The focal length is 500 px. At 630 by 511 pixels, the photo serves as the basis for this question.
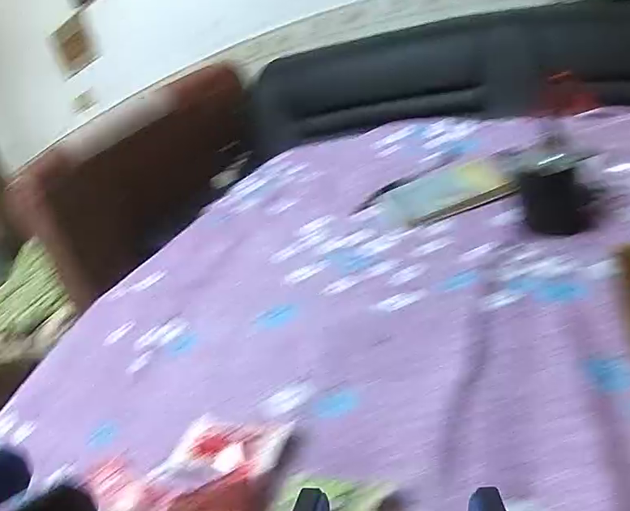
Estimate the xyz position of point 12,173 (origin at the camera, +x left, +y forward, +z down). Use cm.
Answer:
(213.4, 303.8, -69.4)

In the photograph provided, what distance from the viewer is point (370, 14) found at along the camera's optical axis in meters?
1.60

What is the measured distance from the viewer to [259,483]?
0.22 metres

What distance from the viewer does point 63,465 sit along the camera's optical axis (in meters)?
0.31

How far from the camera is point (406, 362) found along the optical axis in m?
0.27

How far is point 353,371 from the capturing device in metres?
0.28

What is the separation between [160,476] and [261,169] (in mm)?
527

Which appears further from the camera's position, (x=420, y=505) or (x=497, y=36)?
(x=497, y=36)

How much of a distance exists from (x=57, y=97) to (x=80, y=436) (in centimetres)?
271.1

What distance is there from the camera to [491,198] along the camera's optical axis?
41.3 centimetres

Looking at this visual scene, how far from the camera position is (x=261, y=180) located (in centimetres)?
67.9

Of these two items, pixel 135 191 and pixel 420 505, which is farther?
pixel 135 191

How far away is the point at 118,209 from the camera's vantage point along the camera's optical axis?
1.44m

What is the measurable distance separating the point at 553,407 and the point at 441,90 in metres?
1.33

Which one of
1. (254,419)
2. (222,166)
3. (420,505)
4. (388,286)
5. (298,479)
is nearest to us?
(420,505)

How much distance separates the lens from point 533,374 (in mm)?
224

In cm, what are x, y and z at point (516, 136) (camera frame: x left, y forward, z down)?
(-21.2, 50.7, -13.9)

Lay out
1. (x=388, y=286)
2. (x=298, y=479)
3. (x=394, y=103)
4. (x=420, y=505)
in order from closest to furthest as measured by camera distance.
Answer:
(x=420, y=505) → (x=298, y=479) → (x=388, y=286) → (x=394, y=103)

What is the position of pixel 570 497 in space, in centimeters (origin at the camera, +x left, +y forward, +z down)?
(-10.0, 16.1, 9.3)

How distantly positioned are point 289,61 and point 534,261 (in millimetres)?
1555

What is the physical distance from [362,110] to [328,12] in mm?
471

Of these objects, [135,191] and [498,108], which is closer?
[498,108]

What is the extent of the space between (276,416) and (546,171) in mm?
240
